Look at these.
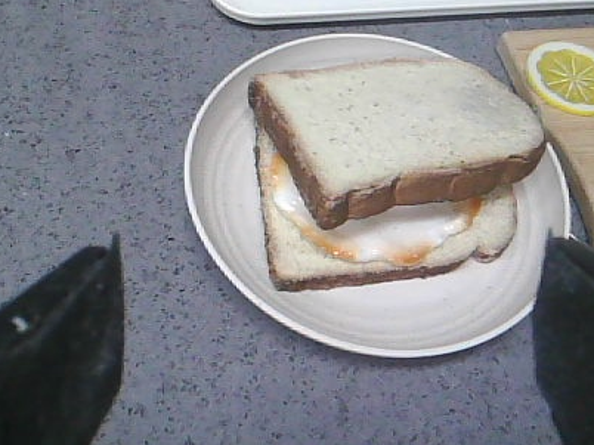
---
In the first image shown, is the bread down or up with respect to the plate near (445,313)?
up
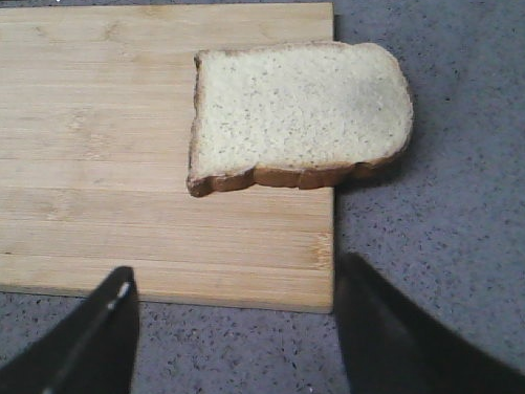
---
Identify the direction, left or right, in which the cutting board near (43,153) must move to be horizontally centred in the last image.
right
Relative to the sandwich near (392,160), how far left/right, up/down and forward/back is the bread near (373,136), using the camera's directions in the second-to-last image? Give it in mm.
left: 8, up: 11 and forward: 13
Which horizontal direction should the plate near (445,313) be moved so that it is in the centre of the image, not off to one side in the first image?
left
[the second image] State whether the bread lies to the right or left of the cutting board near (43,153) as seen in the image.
right
